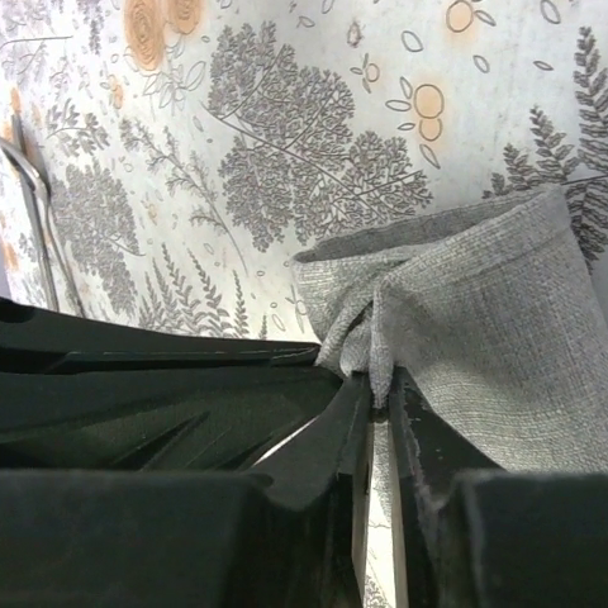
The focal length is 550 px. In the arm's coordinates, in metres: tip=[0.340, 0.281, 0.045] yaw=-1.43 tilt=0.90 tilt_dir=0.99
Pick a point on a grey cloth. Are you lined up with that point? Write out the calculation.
Grey cloth: at (447, 294)
Spot straight below the gripper: (466, 337)
Offset right in the picture ≈ 0.015 m, ignoring height (the point only appears left of the landing spot because of the viewpoint)
Offset up in the picture ≈ 0.025 m
Picture right, in the arm's axes = (cos(yaw), sin(yaw)) = (cos(-1.43), sin(-1.43)) = (0.140, -0.990)
Picture up, in the arm's axes = (-sin(yaw), cos(yaw)) = (0.990, 0.140)
Move = offset right × picture right + offset up × picture up = 0.015 × (0.140, -0.990) + 0.025 × (0.990, 0.140) = (0.027, -0.011) m
Goal = tip + move = (0.340, 0.281) + (0.027, -0.011) = (0.367, 0.270) m
Distance to move = √(0.027² + (-0.011)²) = 0.029 m
Lined up (within 0.02 m)? 0.029 ≥ 0.02, so no
